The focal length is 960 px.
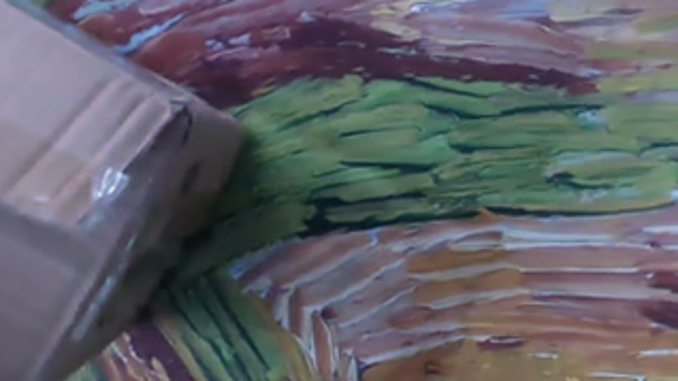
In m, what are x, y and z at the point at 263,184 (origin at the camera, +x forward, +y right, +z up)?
(0.430, -0.034, 0.003)

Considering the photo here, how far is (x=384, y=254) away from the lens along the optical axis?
429mm

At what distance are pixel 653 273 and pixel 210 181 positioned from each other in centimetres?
19.9

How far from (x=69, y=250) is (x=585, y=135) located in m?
0.236

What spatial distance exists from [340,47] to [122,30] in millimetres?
98

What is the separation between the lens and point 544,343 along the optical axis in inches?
16.87

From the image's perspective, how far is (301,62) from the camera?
0.427m

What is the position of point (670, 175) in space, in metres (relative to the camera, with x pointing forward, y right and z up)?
(0.424, 0.146, 0.007)

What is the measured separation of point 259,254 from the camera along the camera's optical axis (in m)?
0.431

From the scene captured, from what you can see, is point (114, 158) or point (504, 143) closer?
point (114, 158)

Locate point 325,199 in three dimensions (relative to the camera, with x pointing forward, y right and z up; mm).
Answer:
(429, -6, -4)

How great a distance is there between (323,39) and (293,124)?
0.132 ft

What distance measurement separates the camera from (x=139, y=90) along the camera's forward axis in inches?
11.25

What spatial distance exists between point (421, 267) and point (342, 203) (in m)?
0.045

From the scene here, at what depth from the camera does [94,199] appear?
0.852 feet

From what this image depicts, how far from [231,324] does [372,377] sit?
0.219 ft

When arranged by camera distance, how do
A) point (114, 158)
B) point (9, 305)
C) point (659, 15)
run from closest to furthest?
point (114, 158), point (9, 305), point (659, 15)

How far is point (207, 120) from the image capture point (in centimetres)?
34.2

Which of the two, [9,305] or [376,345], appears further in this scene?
[376,345]

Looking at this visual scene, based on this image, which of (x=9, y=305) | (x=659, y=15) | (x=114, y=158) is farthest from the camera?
(x=659, y=15)

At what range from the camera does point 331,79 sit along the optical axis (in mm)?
427

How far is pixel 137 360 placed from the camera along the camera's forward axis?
434mm

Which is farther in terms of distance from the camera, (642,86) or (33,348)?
(642,86)
